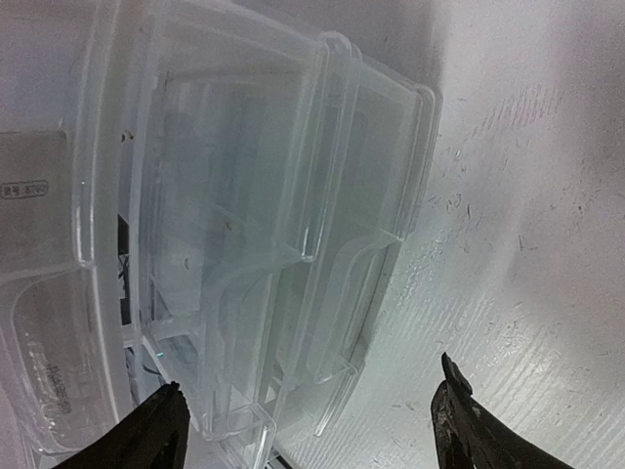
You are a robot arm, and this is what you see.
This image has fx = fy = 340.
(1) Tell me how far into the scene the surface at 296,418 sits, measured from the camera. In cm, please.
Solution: Somewhere near 23.5 cm.
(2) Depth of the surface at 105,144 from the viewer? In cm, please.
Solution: It's roughly 6.9 cm from the lens.
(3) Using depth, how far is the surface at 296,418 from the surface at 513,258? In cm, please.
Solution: I get 19.7 cm.
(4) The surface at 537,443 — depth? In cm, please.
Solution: The camera is 11.2 cm from the surface at 537,443.
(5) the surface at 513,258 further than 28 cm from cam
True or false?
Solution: false
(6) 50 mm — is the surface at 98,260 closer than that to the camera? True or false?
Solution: false
